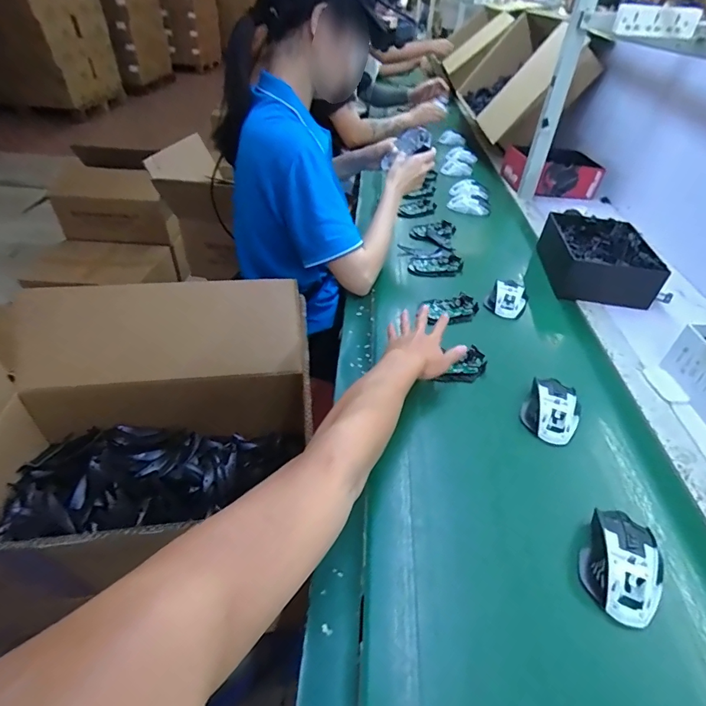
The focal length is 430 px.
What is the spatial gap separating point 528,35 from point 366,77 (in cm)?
64.3

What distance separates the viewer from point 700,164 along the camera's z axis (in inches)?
45.84

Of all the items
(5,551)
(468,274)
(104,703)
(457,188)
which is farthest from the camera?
(457,188)

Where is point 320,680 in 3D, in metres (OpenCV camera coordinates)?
(-0.028, 0.282, 0.369)

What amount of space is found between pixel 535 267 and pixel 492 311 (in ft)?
0.703

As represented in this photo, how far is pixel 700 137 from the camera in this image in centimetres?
114.2

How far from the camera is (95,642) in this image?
196mm

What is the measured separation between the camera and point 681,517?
509 millimetres

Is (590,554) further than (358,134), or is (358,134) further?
(358,134)

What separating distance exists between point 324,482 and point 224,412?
60.8 centimetres

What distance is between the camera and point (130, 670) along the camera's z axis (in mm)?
197

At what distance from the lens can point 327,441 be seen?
0.361m

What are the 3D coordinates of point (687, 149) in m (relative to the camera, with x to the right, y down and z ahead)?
(0.917, -0.558, 1.172)

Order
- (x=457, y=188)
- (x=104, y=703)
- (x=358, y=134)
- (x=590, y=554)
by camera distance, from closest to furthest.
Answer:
(x=104, y=703) < (x=590, y=554) < (x=457, y=188) < (x=358, y=134)

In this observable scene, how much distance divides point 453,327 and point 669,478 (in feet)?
1.216

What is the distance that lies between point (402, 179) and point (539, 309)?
37.3 centimetres

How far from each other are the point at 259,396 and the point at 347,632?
54.9cm

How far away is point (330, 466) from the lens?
1.135 feet

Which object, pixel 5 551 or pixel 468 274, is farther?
pixel 468 274

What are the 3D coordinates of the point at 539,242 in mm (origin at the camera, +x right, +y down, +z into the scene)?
(438, -260, 1004)

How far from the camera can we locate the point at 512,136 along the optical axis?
1.356m

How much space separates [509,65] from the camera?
1734mm

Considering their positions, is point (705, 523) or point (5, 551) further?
point (705, 523)
